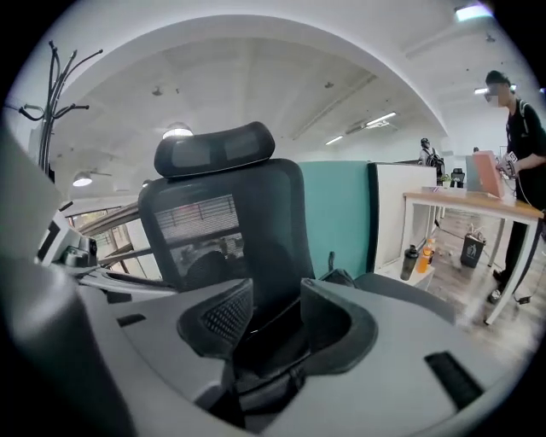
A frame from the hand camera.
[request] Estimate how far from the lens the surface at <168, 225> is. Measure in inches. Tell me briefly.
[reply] 11.8 inches.
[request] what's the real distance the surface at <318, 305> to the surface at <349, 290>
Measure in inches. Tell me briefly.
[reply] Just about 0.9 inches.
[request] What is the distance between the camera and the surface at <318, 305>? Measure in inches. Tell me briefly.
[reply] Roughly 3.1 inches from the viewpoint.
